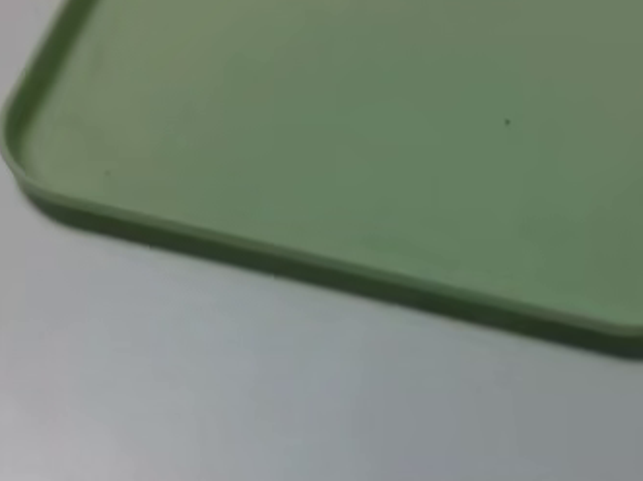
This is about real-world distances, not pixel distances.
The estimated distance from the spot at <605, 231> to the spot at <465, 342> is 2.8 inches.
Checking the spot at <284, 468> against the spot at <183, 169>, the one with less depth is the spot at <284, 468>.
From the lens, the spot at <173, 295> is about 16.5 inches away.
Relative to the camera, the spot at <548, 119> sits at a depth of 18.2 inches.
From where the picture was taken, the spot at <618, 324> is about 15.7 inches away.
